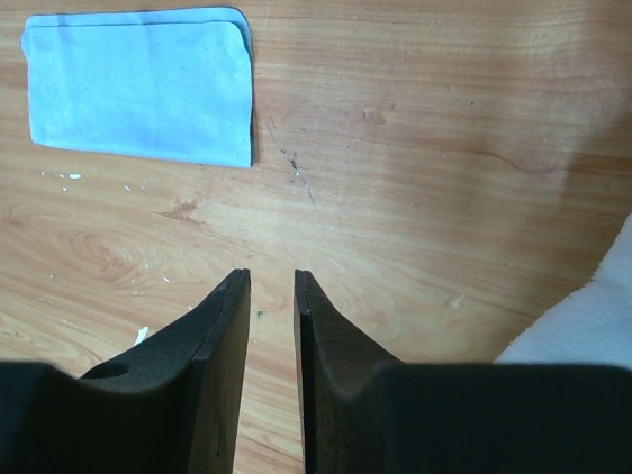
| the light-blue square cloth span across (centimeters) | 7 |
